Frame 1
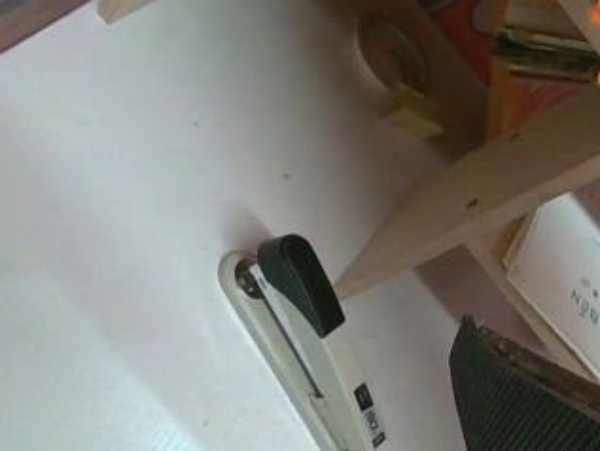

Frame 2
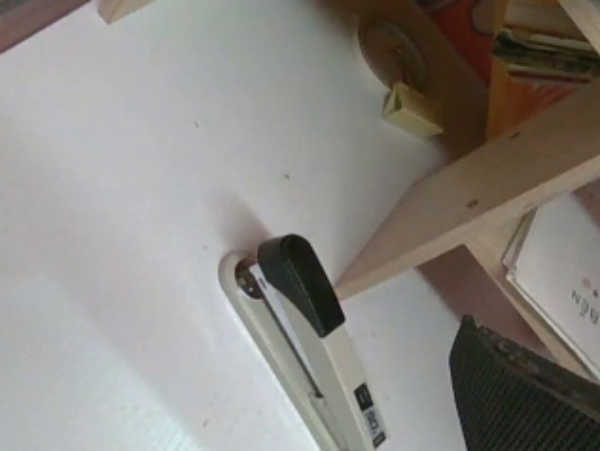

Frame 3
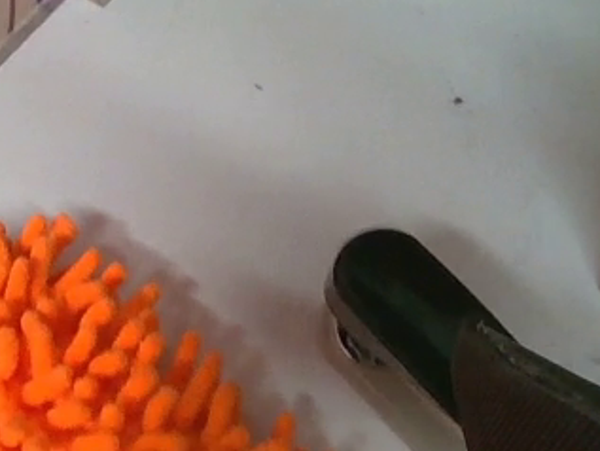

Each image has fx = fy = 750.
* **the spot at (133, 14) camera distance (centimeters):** 33.4
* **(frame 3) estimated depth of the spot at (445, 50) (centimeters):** 31.1
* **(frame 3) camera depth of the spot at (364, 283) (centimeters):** 20.1
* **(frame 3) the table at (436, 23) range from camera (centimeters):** 31.8
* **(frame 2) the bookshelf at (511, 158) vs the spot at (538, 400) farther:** bookshelf at (511, 158)
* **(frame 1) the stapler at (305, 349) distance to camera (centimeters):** 45.3
